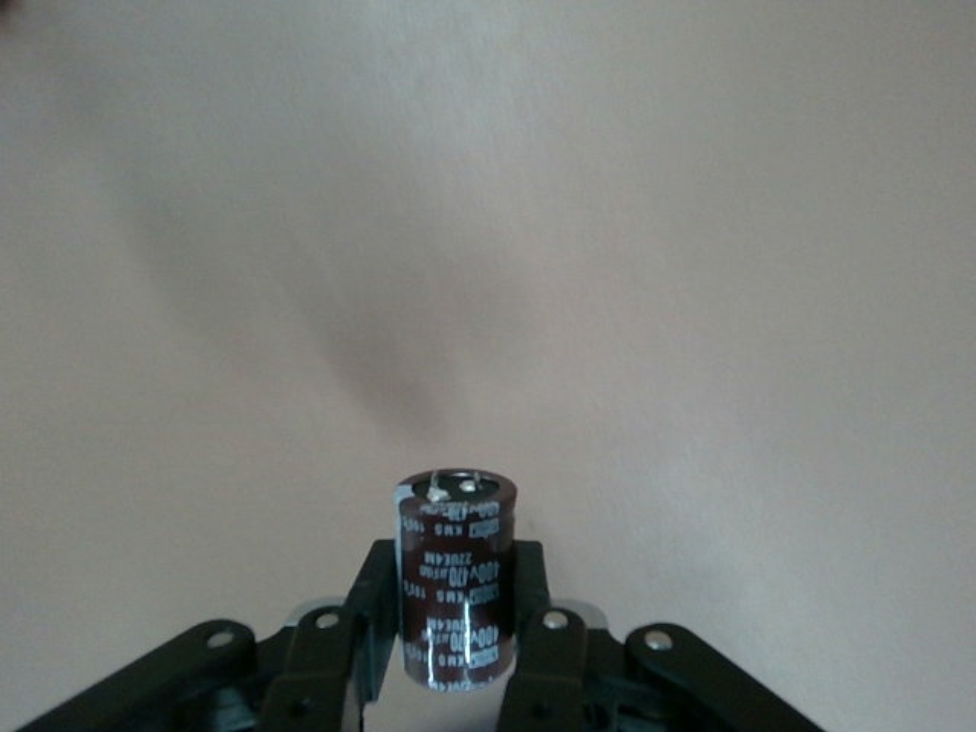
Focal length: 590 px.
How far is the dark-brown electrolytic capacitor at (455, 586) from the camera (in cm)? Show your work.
Physical size ≈ 5.2 cm
Edges: (455, 468), (455, 690)
Size in pixels = 690 − 468 = 222 px
Depth = focal length × physical size ÷ size in pixels = 590 × 5.2 ÷ 222 = 13.8 cm
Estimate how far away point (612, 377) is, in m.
0.239
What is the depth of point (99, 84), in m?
0.232
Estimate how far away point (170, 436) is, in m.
0.252
